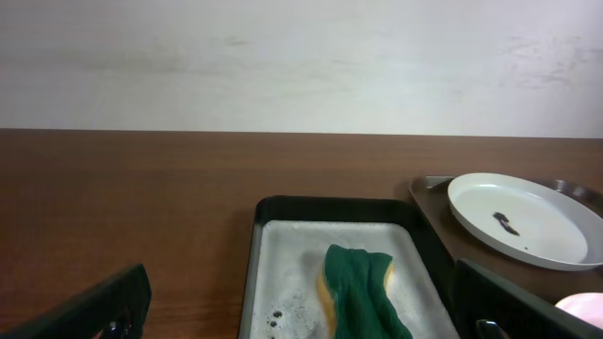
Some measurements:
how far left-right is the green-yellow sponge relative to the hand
Around 4.6 cm to the right.

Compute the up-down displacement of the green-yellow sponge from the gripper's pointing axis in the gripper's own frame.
Just 13.2 cm down.

